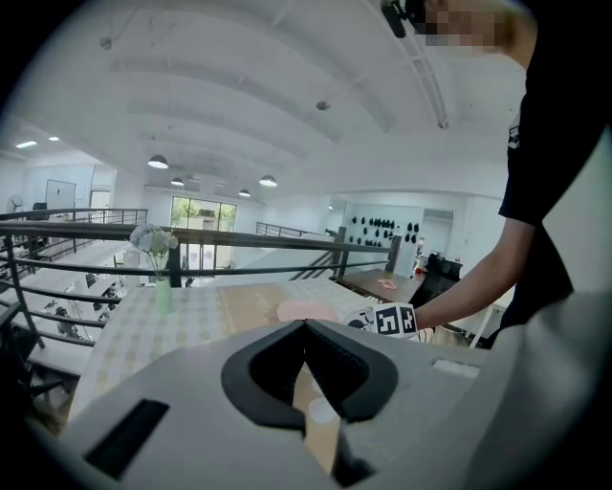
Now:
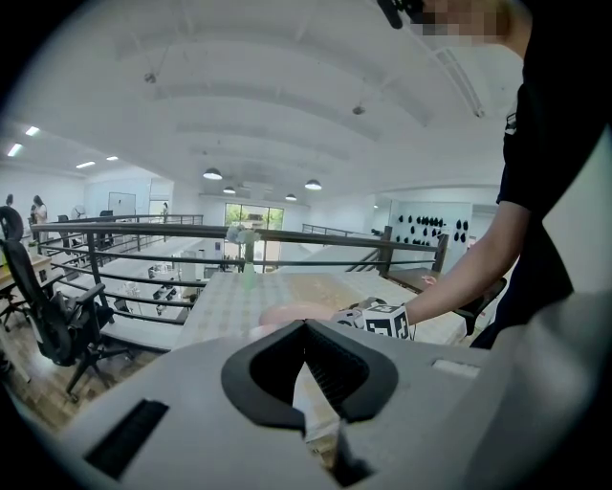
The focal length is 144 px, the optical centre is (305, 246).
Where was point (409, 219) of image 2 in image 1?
[362, 220]
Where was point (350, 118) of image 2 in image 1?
[313, 114]
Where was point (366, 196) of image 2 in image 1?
[322, 196]
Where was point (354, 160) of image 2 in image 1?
[312, 159]
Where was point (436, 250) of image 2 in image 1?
[389, 251]
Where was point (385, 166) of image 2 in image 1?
[343, 167]
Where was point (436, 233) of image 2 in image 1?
[388, 235]
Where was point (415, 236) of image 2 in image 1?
[367, 237]
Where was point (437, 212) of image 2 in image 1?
[389, 215]
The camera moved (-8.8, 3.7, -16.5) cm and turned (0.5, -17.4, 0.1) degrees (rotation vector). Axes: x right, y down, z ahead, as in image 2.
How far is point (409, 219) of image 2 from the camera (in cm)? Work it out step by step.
In image 1: (362, 220)
Lens distortion: too large to triangulate
Depth by eye ~ 390.5 cm
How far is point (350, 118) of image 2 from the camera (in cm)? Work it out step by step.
In image 1: (313, 114)
Lens distortion: too large to triangulate
Depth by eye ~ 242.6 cm
